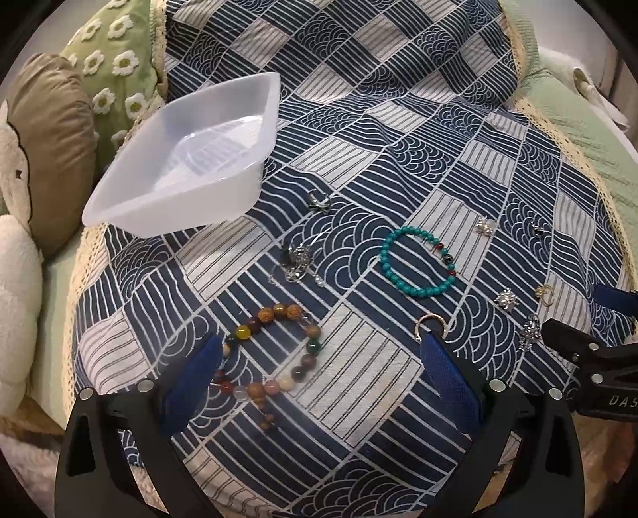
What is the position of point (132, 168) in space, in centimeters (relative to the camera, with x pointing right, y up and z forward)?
(-23.1, 12.1, 22.4)

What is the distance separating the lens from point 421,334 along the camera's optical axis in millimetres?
153

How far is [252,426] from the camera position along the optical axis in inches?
5.23

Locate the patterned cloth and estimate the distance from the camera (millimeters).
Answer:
[398,120], 289 millimeters

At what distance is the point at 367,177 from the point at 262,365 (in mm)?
192

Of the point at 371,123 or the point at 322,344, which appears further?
the point at 371,123

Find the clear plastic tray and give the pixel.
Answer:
[179, 199]

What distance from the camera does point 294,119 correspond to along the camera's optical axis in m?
0.309

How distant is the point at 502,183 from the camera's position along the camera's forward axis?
0.217 meters

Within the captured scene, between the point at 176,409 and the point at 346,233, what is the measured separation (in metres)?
0.170

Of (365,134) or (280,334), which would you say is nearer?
(280,334)

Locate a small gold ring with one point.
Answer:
[430, 324]

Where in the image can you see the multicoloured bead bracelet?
[275,350]

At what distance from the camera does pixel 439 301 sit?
0.534ft

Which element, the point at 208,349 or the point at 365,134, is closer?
the point at 208,349

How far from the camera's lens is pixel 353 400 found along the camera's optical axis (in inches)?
5.43

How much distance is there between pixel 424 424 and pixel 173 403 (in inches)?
5.69

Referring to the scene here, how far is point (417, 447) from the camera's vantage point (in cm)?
11.7

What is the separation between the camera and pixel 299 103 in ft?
1.106

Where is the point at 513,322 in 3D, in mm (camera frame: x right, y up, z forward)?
(156, -46, 147)

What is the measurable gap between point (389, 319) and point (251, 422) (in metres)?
0.118

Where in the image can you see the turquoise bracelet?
[416, 261]
